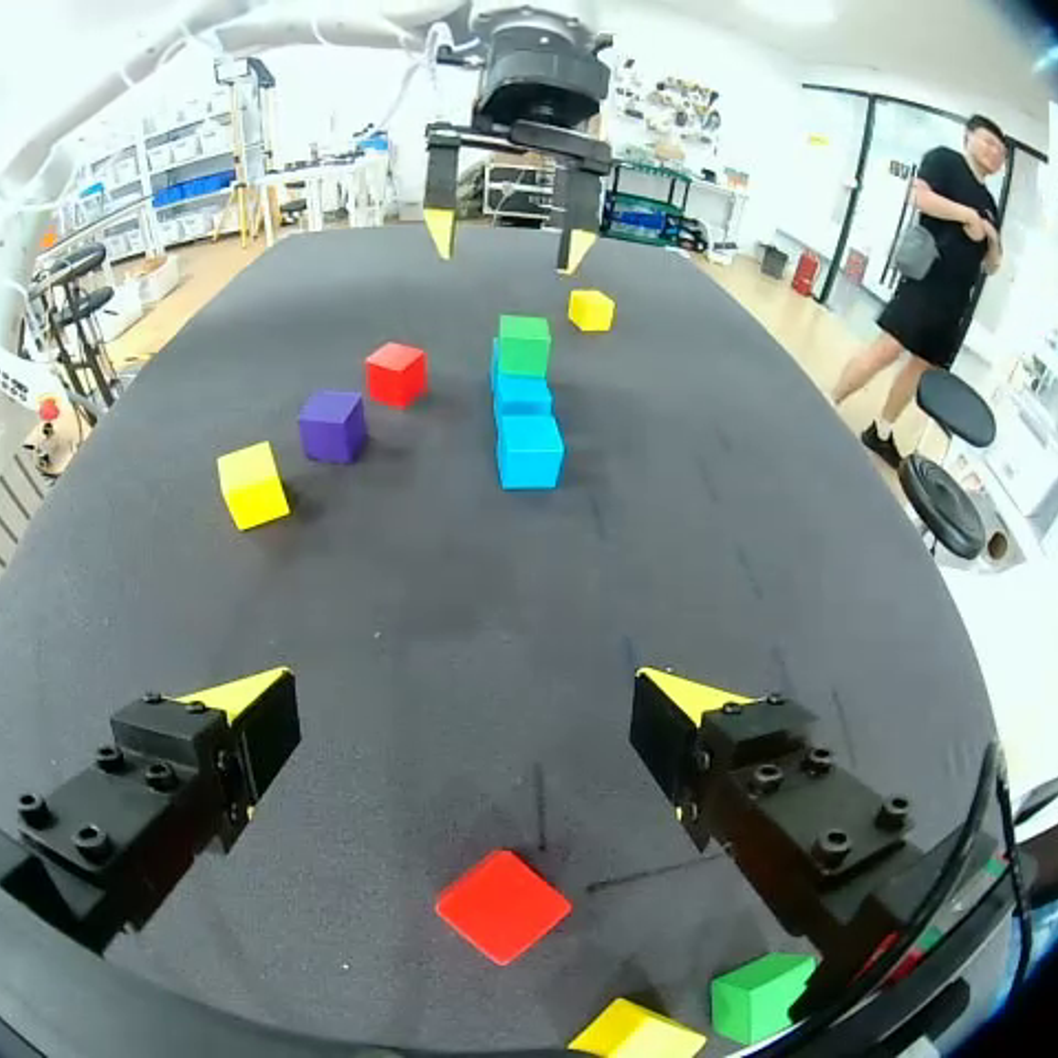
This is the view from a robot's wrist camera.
<question>Let's figure out how wide the red cube seen at (395, 369) is.</question>
<answer>4.0 centimetres</answer>
<question>Report the depth value at the green cube seen at (523, 353).</question>
<answer>27.0 centimetres</answer>
<question>Give the 3D distance separating the yellow cube seen at (250, 479) and the purple cube seen at (331, 417).</question>
<answer>5.9 centimetres</answer>
<question>What is the true 3D distance from the green cube seen at (523, 353) to the red cube seen at (395, 369)?</question>
<answer>8.1 centimetres</answer>
